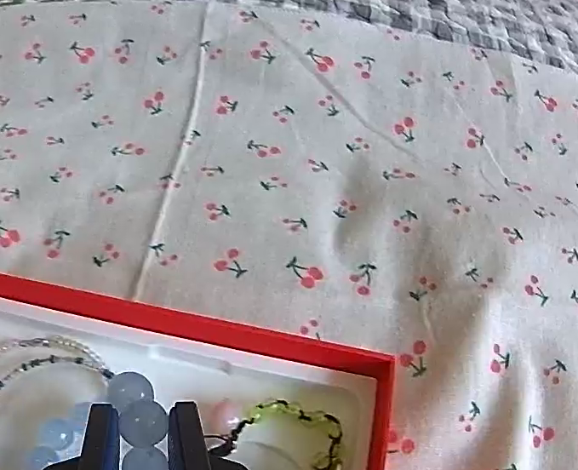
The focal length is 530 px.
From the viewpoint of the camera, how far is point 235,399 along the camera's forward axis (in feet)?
0.581

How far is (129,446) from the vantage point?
0.119m

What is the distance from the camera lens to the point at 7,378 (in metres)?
0.169

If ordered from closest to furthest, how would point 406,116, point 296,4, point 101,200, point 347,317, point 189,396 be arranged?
point 189,396 → point 347,317 → point 101,200 → point 406,116 → point 296,4

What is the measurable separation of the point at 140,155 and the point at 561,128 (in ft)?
0.895

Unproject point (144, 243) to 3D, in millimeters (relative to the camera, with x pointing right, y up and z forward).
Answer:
(-71, -4, 251)

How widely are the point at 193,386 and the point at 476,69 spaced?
10.79 inches

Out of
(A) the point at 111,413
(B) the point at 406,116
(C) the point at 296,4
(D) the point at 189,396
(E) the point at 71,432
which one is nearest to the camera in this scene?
(A) the point at 111,413

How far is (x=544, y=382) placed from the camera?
0.226 meters

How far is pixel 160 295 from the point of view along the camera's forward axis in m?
0.235

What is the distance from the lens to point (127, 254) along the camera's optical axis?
0.247 m

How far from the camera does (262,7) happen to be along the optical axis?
0.326 metres

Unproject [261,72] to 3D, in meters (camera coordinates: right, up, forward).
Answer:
(-0.013, 0.101, 0.317)

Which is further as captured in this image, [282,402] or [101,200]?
[101,200]

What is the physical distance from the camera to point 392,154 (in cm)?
30.7

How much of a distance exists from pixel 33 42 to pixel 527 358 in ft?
1.170

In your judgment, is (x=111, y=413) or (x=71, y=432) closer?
(x=111, y=413)

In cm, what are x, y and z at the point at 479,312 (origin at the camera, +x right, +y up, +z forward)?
(9.0, -3.3, 23.2)

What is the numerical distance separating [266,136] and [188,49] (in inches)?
3.11

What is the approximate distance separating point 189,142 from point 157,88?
1.94 inches

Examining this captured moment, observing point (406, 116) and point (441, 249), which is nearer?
point (441, 249)

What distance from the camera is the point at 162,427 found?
0.399 feet
